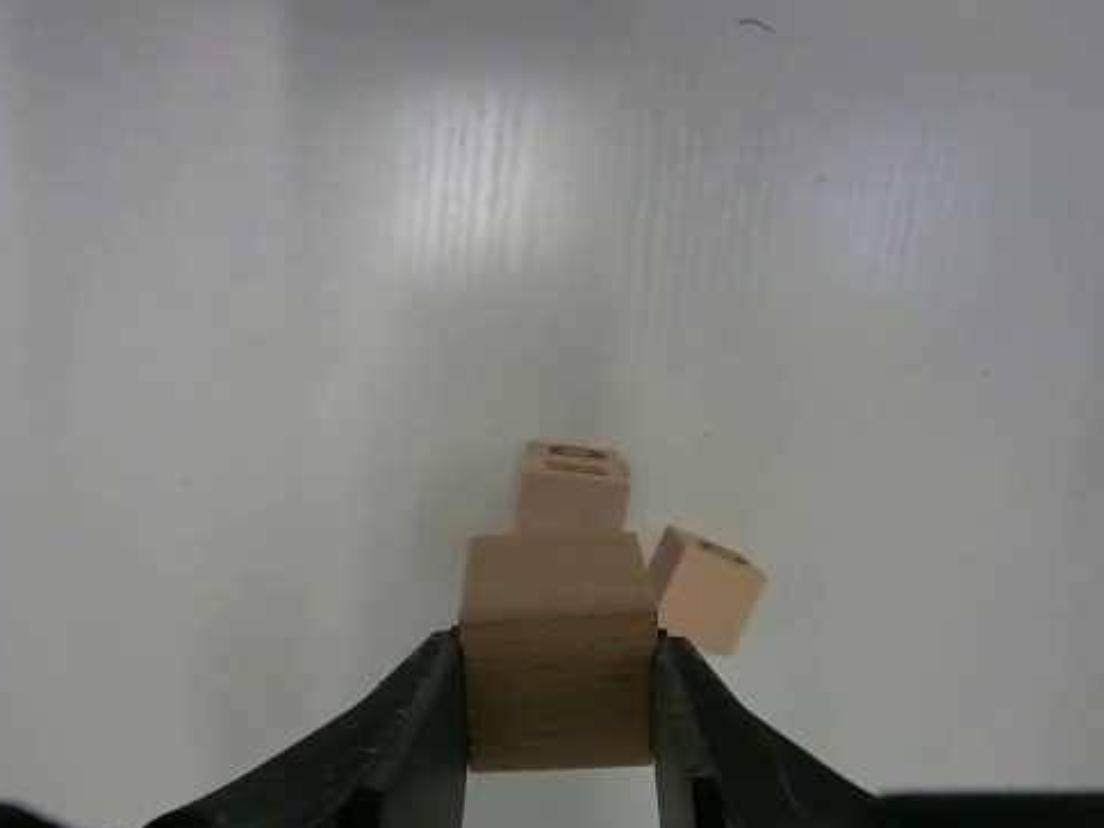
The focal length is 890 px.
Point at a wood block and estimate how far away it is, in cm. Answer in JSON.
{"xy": [556, 619], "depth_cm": 13.4}
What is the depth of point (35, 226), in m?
0.258
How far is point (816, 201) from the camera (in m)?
0.285
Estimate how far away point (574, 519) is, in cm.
24.2
